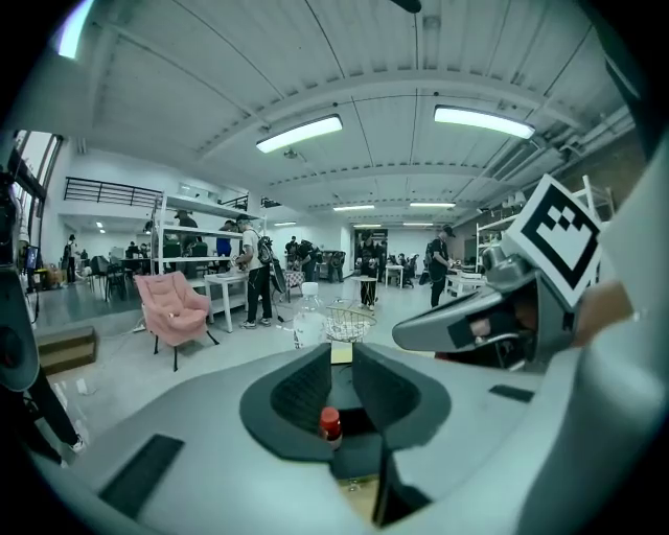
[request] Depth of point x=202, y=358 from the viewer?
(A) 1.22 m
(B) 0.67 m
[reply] (A) 1.22 m
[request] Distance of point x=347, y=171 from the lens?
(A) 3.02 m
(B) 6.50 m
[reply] (A) 3.02 m
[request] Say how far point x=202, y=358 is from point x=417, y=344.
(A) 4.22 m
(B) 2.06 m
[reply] (B) 2.06 m
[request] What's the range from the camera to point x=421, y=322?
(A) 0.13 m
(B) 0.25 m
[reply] (A) 0.13 m
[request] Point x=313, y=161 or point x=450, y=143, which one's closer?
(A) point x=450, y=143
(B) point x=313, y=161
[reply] (A) point x=450, y=143
